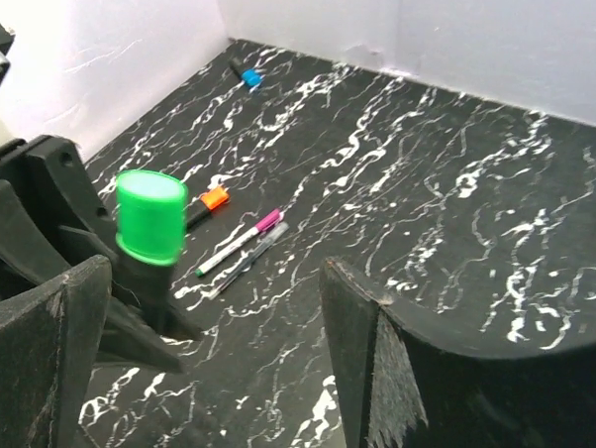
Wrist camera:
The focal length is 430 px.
Suppose two grippers wait at opposite side edges of the image. Which one, right or left, has the shorter reach to the green cap at (151, 192)?
(a) left
(b) right
=> (a)
A puck slides from the green cap at (151, 192) horizontally toward the left border of the image. Will it go over the image's central vertical line?
(a) yes
(b) no
=> (b)
